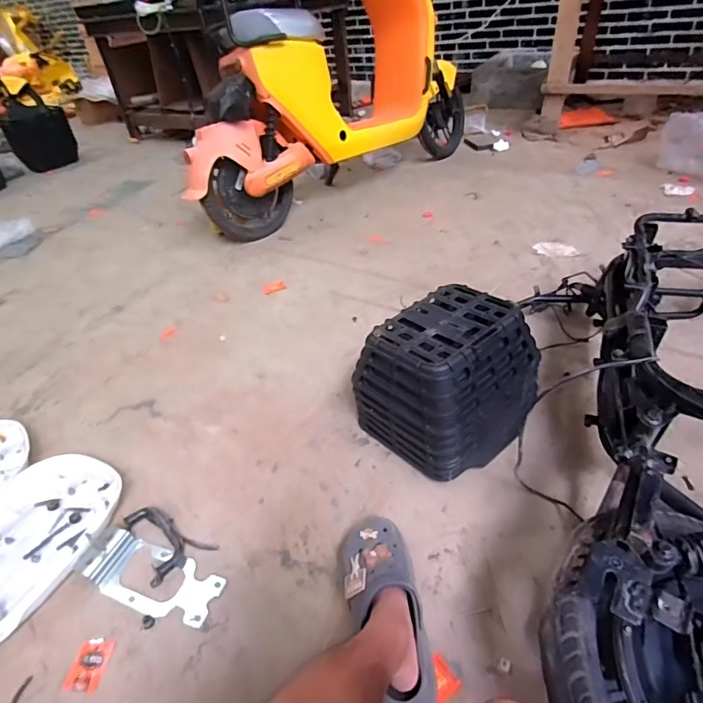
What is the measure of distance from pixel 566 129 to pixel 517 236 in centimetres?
127.8

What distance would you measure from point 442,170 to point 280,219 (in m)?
0.84

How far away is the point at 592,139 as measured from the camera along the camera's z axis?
237.5 centimetres

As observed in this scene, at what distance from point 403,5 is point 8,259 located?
1.83 meters

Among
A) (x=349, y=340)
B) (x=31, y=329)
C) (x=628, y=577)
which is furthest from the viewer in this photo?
(x=31, y=329)

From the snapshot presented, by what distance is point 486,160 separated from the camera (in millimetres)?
2247

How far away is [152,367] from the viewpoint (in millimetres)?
1258

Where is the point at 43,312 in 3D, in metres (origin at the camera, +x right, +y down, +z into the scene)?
(-0.977, -0.124, 1.495)

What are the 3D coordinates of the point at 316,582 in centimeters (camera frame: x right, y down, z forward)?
(-5.7, 37.6, 76.6)

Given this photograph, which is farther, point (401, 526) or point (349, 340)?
point (349, 340)

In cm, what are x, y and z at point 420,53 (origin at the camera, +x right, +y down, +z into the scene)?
(28.6, -122.5, 193.8)

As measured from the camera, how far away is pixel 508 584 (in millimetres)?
734

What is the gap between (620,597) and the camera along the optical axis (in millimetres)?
499

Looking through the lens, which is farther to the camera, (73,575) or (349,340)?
(349,340)

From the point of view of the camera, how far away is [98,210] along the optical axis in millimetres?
2186

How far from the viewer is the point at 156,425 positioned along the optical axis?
1.06 metres

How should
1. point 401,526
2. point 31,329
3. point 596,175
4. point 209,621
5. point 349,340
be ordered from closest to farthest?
1. point 209,621
2. point 401,526
3. point 349,340
4. point 31,329
5. point 596,175

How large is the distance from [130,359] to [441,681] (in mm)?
1069

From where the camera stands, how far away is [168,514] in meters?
0.88

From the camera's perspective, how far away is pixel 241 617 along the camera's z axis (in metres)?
0.73

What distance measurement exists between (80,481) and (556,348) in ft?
3.61

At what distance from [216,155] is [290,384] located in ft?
3.00

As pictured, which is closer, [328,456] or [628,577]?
[628,577]
